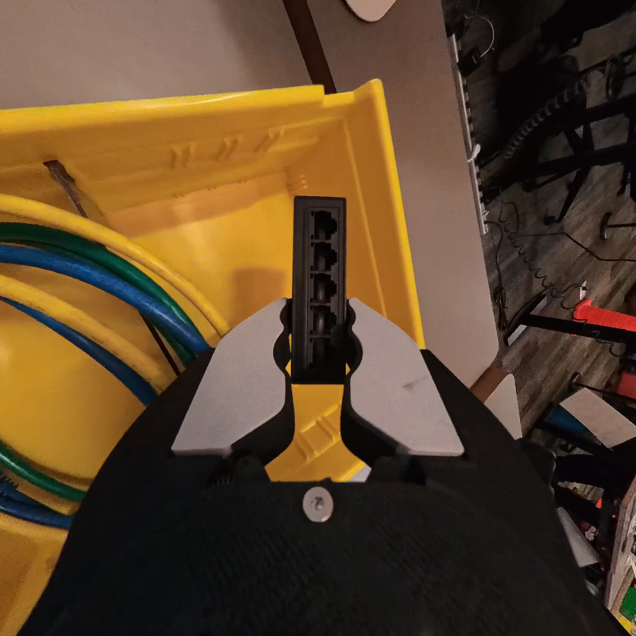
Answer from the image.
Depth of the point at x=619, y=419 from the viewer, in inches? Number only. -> 82.8
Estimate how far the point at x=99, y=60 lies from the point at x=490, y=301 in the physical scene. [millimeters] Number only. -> 514
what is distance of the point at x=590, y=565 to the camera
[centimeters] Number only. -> 248.7
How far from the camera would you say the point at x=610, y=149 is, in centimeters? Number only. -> 119.1
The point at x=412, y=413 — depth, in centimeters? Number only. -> 7.2
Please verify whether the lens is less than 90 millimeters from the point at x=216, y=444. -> yes
